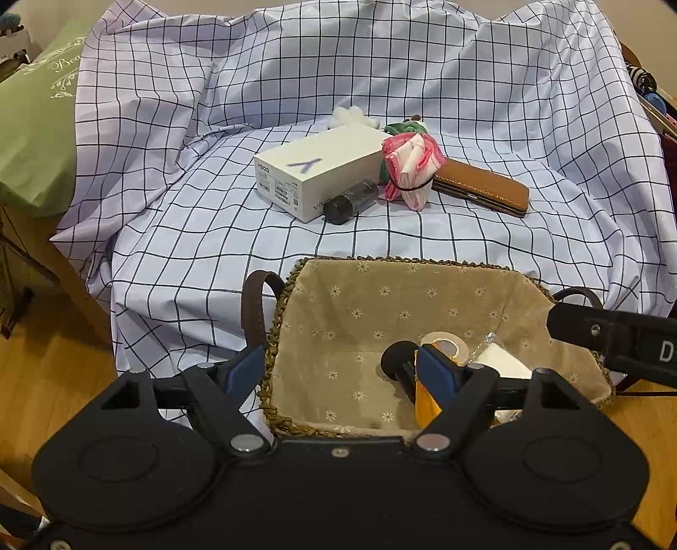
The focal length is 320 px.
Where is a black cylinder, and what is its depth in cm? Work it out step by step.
Position in the image: (351, 201)
Edges: (344, 191), (358, 215)
Size in the image = sqrt((358 - 344)^2 + (215 - 191)^2) = 28 px
True size ≈ 3.1 cm
Distance = focal length * true size / size in the image = 320 * 3.1 / 28 = 35.4 cm
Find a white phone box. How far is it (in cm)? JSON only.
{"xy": [312, 169], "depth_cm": 32.5}
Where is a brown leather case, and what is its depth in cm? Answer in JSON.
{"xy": [481, 185], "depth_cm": 38.3}
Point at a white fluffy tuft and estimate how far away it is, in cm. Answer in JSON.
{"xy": [348, 116], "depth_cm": 48.9}
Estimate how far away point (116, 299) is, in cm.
28.9
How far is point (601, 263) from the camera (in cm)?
31.3
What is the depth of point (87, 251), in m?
0.315
